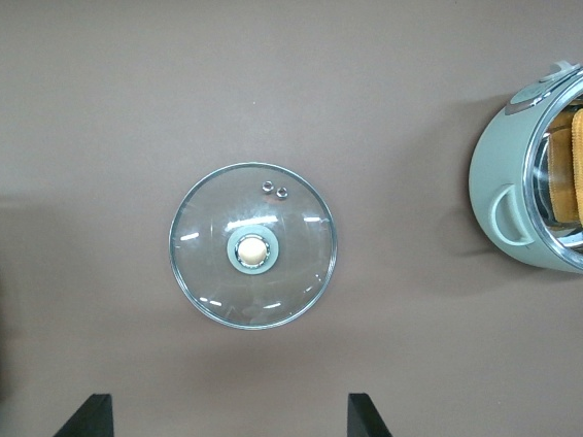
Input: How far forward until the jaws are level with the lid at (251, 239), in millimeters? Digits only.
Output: 391
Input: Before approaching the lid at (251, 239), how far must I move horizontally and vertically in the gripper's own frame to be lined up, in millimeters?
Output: right by 3, up by 45
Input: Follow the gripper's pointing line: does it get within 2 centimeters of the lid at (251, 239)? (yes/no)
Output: no
